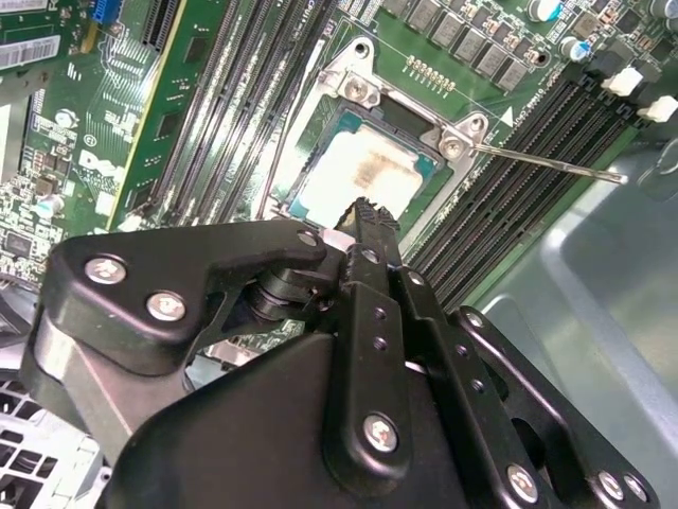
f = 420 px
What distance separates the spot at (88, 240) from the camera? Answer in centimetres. 7.2cm.
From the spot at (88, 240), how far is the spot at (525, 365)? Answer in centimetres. 10.4cm.
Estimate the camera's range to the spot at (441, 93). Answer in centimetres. 16.6cm.
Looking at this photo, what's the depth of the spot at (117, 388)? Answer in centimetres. 6.3cm.
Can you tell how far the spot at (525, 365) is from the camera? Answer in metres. 0.109m.
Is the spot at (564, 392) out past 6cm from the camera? Yes.
